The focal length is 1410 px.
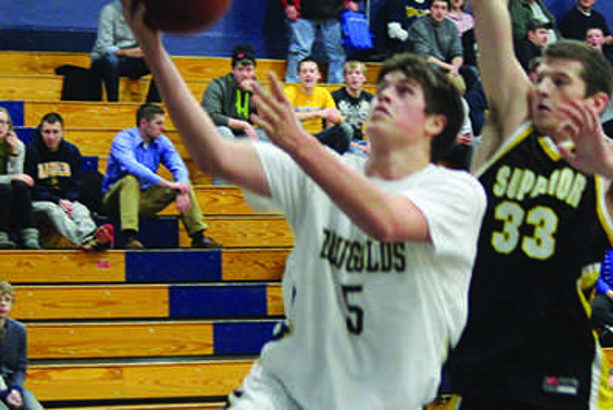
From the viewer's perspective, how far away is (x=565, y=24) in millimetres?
13446

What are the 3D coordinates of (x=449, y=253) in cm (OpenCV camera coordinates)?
(34, 12, 339)

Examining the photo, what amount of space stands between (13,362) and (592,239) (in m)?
5.26

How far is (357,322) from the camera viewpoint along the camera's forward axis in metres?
3.43

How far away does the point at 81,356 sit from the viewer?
30.2 ft

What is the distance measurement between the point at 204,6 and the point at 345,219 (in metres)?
0.63

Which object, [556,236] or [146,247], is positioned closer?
[556,236]

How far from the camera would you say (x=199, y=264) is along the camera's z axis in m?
10.1

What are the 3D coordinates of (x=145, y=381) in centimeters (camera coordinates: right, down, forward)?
(-102, 111, 898)

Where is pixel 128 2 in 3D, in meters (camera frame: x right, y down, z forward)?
(-0.40, -0.45, 3.21)

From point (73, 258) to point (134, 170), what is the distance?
0.75 meters

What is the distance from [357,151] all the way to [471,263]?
687 centimetres

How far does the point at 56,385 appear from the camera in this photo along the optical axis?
28.8 ft

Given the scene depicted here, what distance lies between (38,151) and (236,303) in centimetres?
175

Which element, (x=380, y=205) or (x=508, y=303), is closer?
(x=380, y=205)

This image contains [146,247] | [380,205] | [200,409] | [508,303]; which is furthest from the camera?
[146,247]

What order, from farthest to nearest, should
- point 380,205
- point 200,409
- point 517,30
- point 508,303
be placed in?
1. point 517,30
2. point 200,409
3. point 508,303
4. point 380,205

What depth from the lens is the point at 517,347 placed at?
3.69m

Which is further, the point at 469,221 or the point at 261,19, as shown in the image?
the point at 261,19

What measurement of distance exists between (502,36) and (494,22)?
0.05 m

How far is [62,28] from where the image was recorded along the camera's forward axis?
13.2 metres

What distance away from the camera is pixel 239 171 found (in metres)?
3.37

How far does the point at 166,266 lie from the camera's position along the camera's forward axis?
10.00 m
